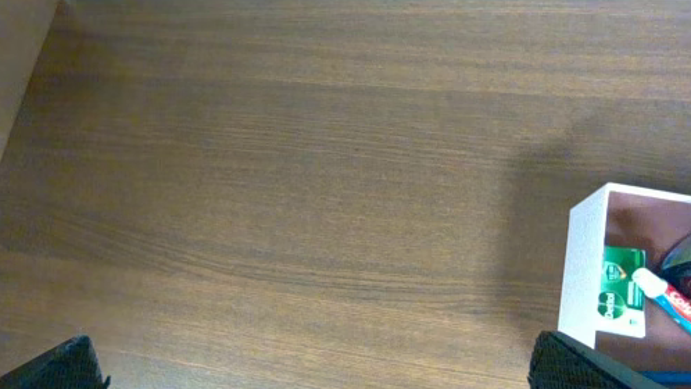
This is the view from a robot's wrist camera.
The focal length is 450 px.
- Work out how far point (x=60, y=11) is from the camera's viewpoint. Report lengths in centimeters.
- 70.4 cm.
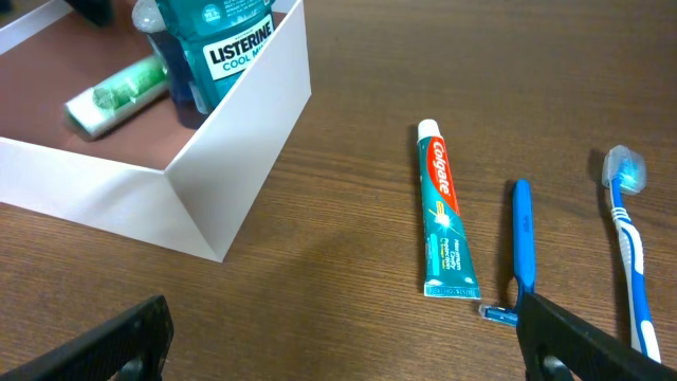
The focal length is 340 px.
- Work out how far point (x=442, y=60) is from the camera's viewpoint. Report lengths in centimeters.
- 37.2 cm.
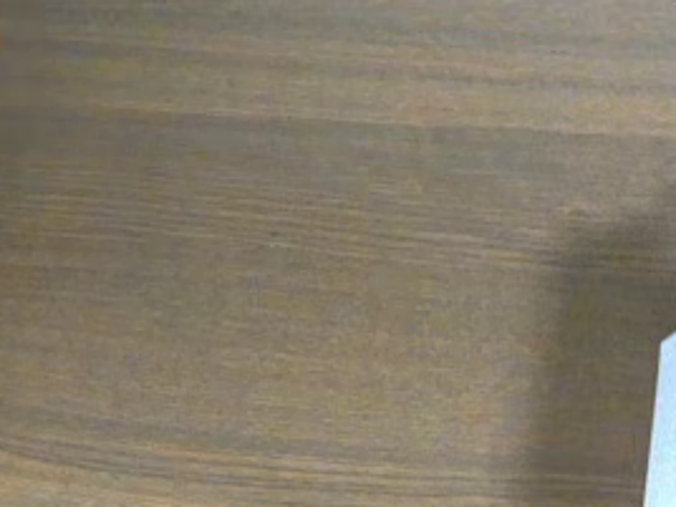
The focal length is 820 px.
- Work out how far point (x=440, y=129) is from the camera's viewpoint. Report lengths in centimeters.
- 60.4 cm.
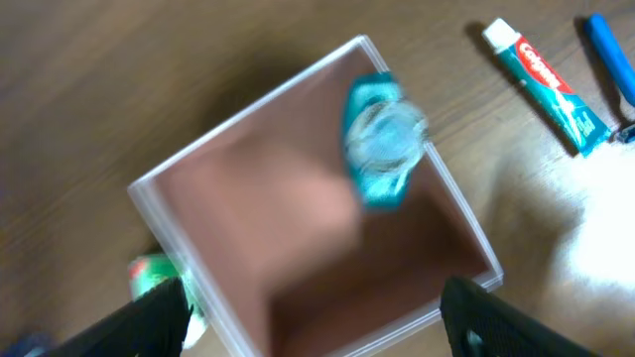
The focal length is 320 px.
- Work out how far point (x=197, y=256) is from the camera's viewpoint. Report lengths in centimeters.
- 25.2 cm.
